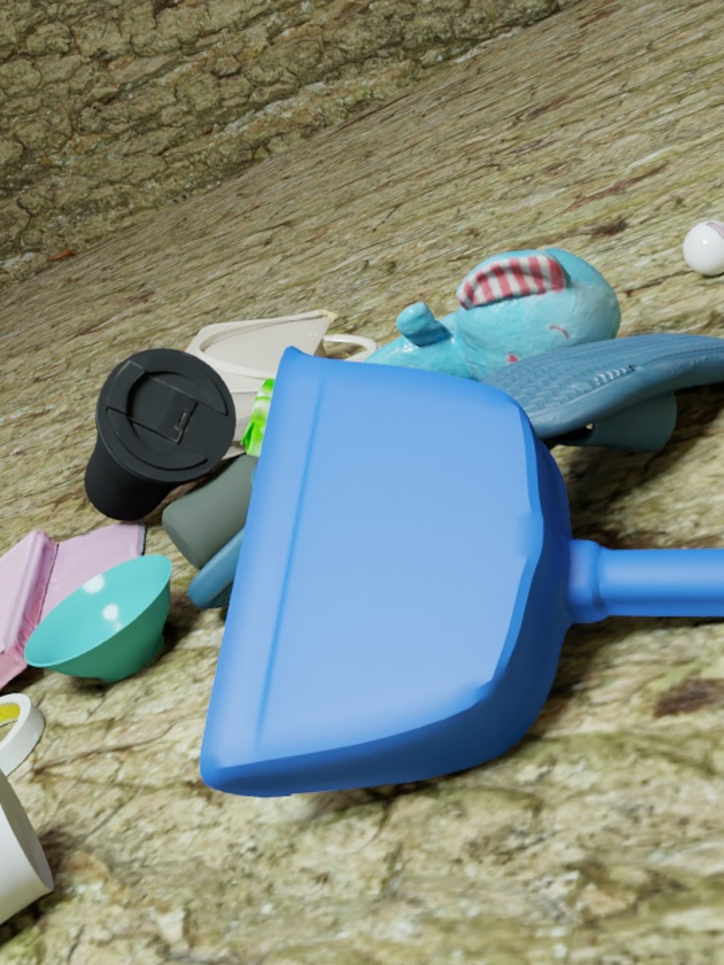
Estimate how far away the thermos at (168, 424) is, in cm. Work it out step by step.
Opposite edges: (146, 350), (146, 516)
Physical size across the view ≈ 13.7 cm
Apparent size = 516 − 350 = 166 px
Focal length ≈ 1230 px
Distance = focal length × physical size ÷ apparent size = 1230 × 13.7 ÷ 166 = 101.5 cm
